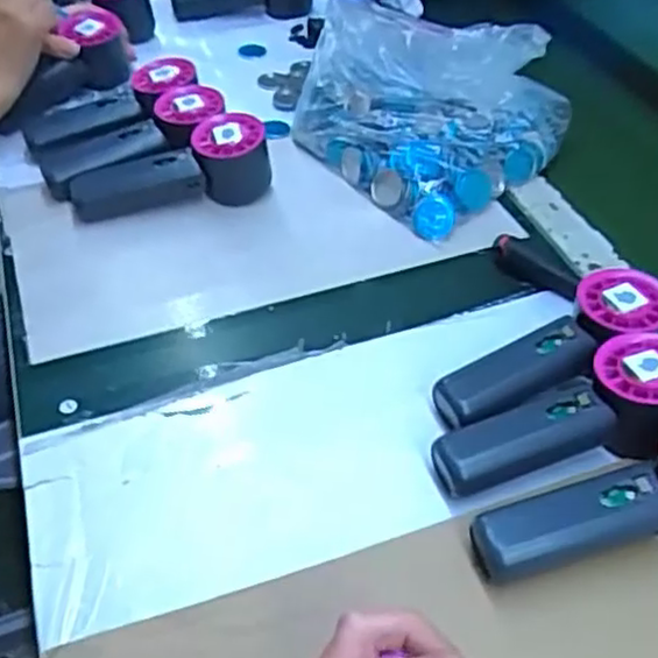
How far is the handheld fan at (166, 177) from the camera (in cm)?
62.5
